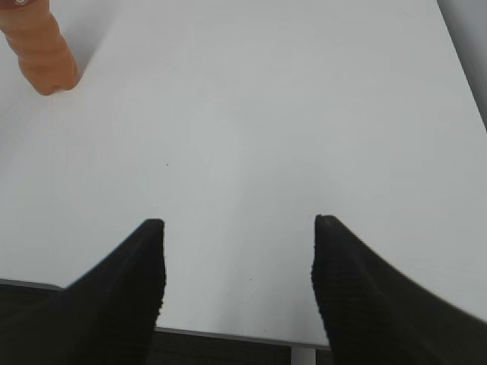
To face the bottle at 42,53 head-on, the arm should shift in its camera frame up.
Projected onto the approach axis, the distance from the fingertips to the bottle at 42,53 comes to 33.6 cm.
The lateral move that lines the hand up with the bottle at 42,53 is 21.3 cm to the left.
